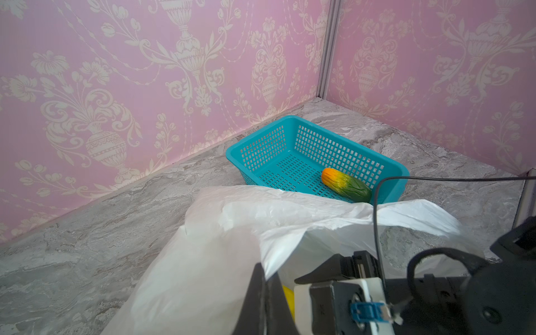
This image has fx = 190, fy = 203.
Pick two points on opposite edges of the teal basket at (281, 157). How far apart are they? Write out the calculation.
Real size: about 40.2 cm
Edge pixels: (235, 143), (408, 174)
Size in pixels = sqrt((408 - 235)^2 + (174 - 143)^2) = 176 px
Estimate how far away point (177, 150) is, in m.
0.62
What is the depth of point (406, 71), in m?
0.66
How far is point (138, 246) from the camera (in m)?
0.42
